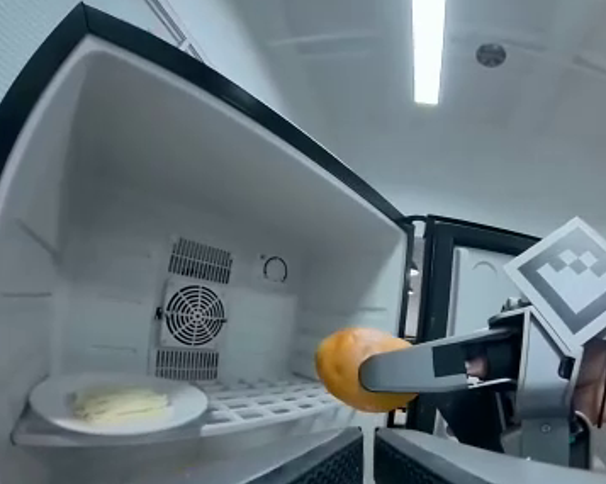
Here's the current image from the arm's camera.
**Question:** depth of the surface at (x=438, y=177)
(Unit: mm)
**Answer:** 2477mm.

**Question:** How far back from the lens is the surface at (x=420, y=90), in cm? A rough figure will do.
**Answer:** 175cm.

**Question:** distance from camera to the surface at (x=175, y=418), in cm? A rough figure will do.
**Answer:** 16cm.

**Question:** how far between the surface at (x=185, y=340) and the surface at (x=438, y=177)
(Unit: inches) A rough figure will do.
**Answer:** 110in.

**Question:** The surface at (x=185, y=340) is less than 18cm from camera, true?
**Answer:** No.

